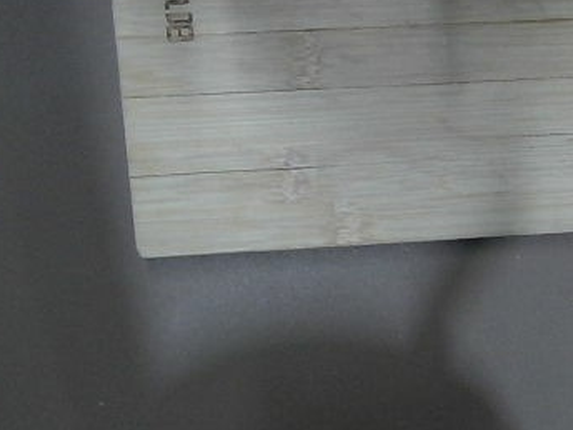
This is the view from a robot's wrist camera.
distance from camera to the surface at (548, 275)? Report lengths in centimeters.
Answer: Around 33.0 cm.
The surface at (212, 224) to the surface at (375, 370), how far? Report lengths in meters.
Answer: Around 0.100 m.
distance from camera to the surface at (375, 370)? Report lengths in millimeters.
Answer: Around 340 mm.
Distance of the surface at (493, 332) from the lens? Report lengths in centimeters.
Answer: Around 33.6 cm.
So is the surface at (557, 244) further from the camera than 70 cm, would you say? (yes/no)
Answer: No.
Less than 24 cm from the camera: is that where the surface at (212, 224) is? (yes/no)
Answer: No.
